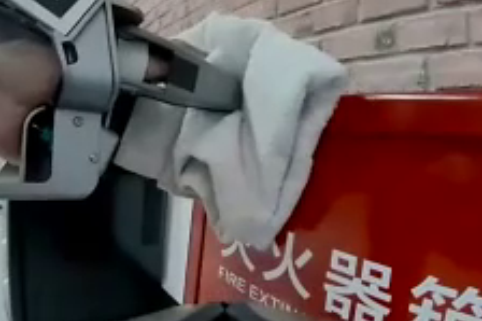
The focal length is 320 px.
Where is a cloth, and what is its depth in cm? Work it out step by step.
Pixel: (244, 162)
Edge pixels: (194, 197), (279, 33)
Size in pixels = √((279 − 194)² + (197 − 33)²) = 185 px
Physical size ≈ 13.5 cm
Distance from the camera = focal length × physical size ÷ size in pixels = 320 × 13.5 ÷ 185 = 23.4 cm
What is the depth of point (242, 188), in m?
0.226
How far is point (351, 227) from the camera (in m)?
0.190
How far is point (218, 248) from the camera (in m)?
0.300
